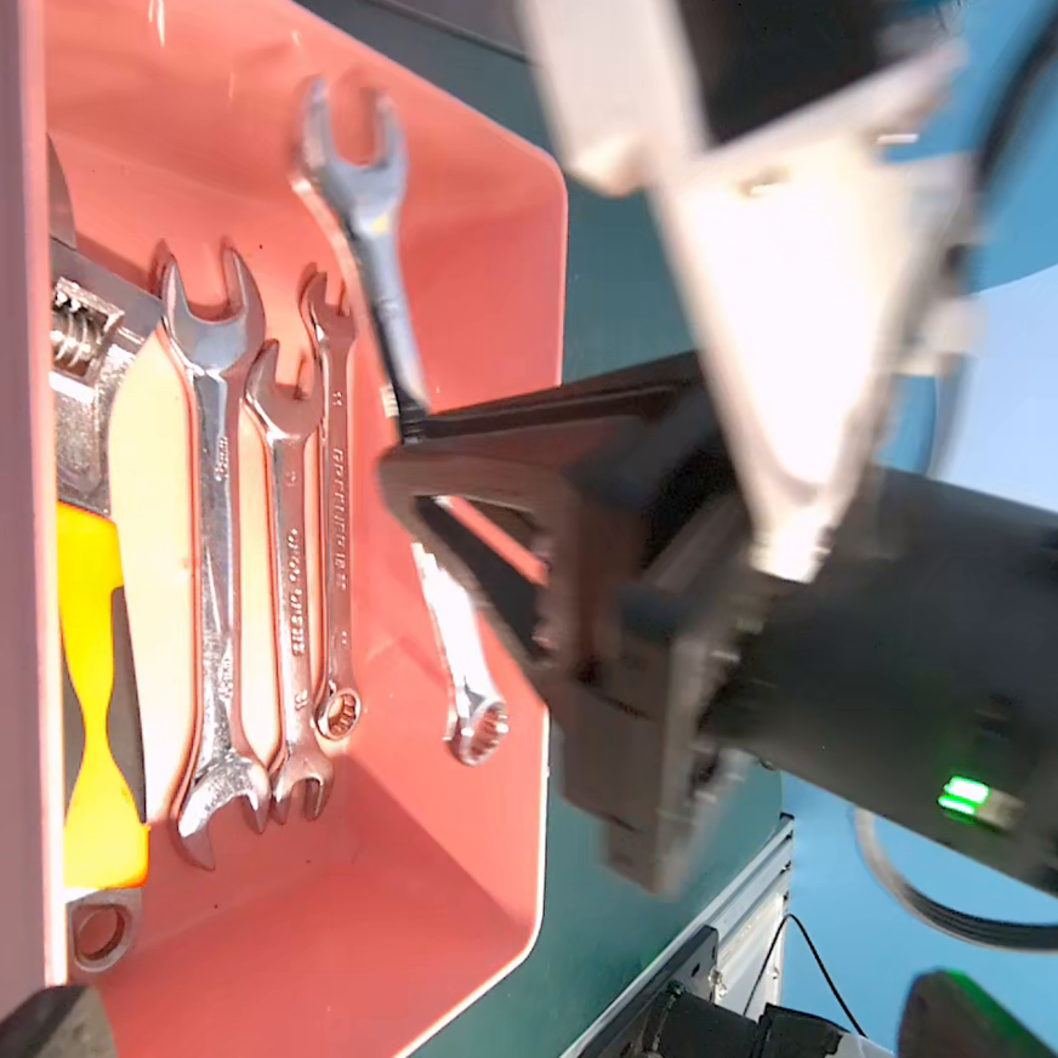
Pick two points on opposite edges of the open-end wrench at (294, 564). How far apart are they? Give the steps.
Real span: about 13.9 cm
Edges: (283, 387), (312, 817)
Span in the image = sqrt((312 - 283)^2 + (817 - 387)^2) = 431 px
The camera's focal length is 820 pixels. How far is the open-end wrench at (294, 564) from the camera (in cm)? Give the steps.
Depth = focal length * real span / span in the image = 820 * 13.9 / 431 = 26.4 cm
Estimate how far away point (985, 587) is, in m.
0.125
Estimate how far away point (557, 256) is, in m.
0.240
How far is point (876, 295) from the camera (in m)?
0.110
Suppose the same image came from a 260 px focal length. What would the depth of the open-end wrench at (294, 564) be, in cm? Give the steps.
Depth = focal length * real span / span in the image = 260 * 13.9 / 431 = 8.4 cm
